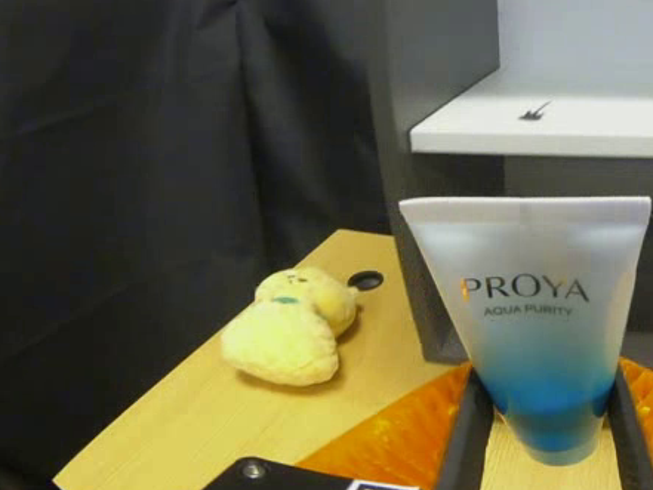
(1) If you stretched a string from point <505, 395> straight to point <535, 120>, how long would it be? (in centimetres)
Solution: My estimate is 23.0 centimeters.
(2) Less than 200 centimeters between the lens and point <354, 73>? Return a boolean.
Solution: True
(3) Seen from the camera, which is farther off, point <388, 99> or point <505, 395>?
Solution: Point <388, 99>, I'd say.
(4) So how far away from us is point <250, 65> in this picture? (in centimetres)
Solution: Point <250, 65> sits about 95.8 centimeters away.
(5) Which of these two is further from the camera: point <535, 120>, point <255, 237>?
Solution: It would be point <255, 237>.
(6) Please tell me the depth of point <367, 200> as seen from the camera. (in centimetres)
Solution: Depth: 102.9 centimeters.
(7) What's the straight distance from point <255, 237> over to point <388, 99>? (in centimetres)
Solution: 83.6 centimeters
